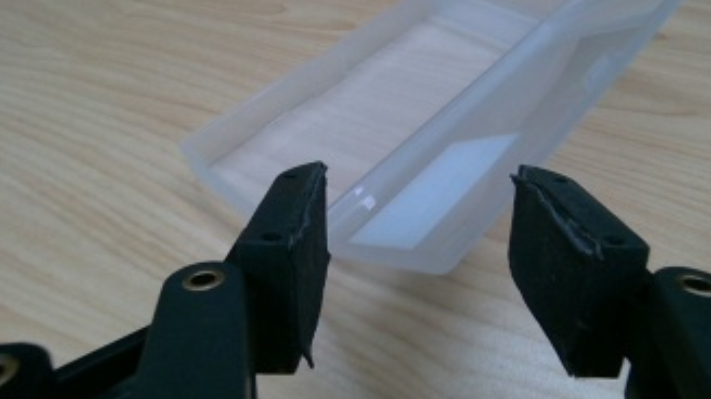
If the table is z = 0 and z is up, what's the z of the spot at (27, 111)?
0.0 cm
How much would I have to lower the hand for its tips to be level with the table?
6.2 cm
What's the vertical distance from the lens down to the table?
15.3 cm
